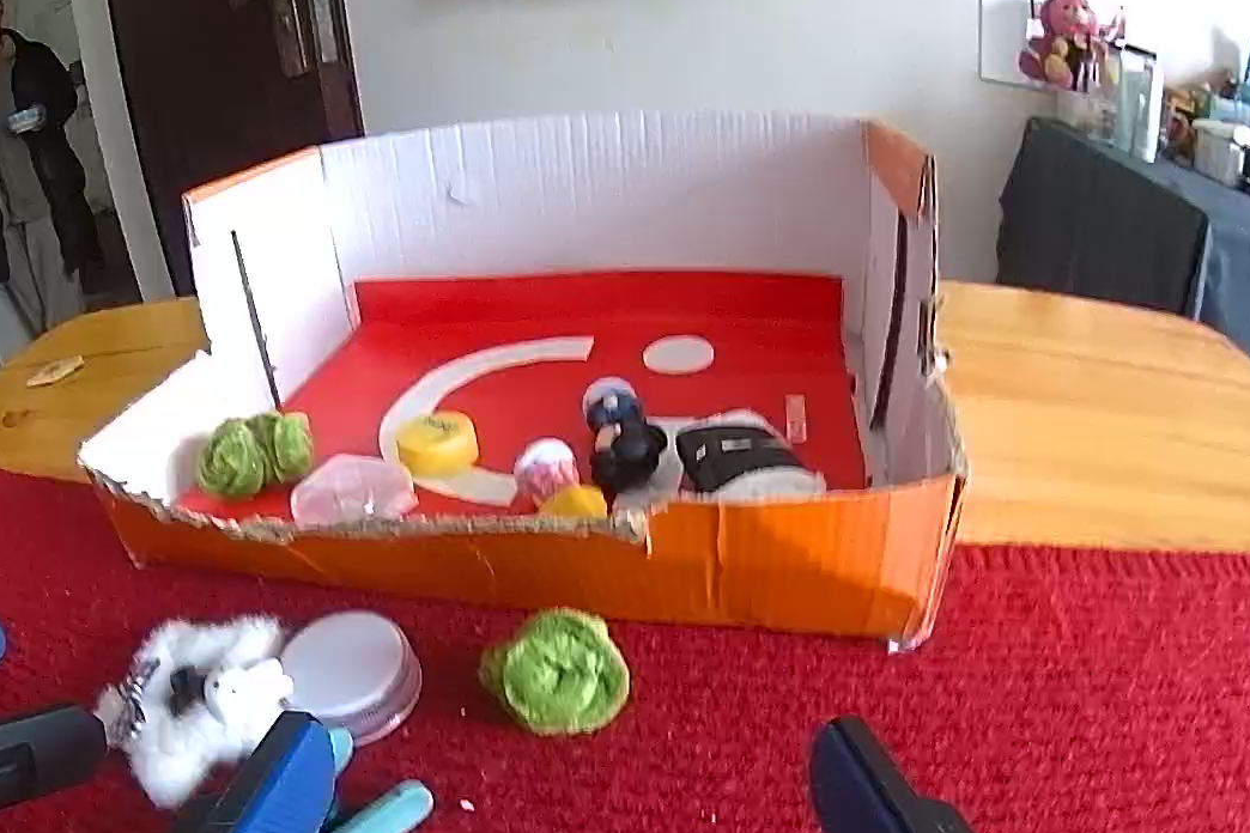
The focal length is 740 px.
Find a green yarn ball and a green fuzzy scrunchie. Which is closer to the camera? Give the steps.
Green yarn ball: pixel (236, 470), depth ≈ 24.7 cm
Green fuzzy scrunchie: pixel (562, 681), depth ≈ 16.0 cm
Comparison: 16.0 < 24.7
Answer: green fuzzy scrunchie
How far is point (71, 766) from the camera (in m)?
0.13
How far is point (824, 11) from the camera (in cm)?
98.8
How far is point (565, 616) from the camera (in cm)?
16.4
